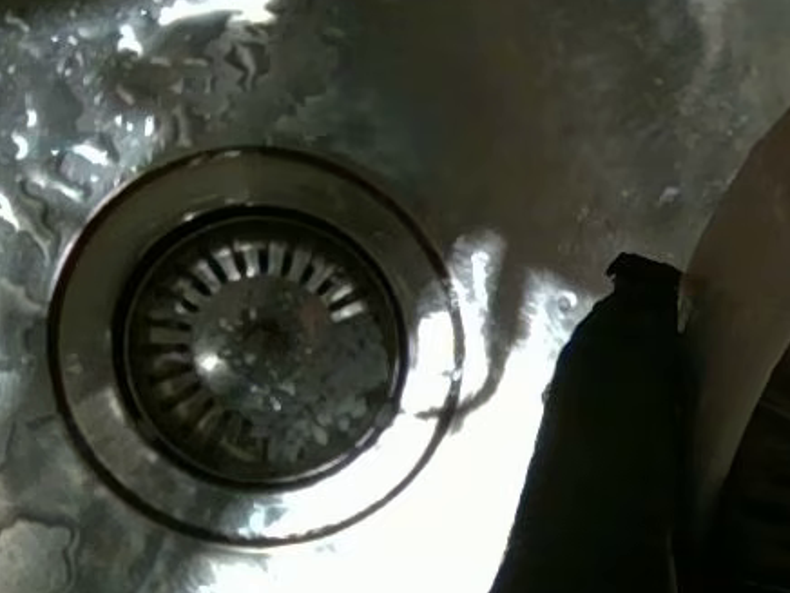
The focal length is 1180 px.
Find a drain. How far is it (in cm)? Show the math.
Location: (256, 327)
Opposite edges: (51, 346), (459, 346)
Span in pixels = 459 − 51 = 408 px
Physical span ≈ 11.8 cm
Depth = focal length × physical span ÷ span in pixels = 1180 × 11.8 ÷ 408 = 34.1 cm
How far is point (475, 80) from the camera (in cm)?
34.6
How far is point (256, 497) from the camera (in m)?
0.359
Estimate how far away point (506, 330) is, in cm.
36.3
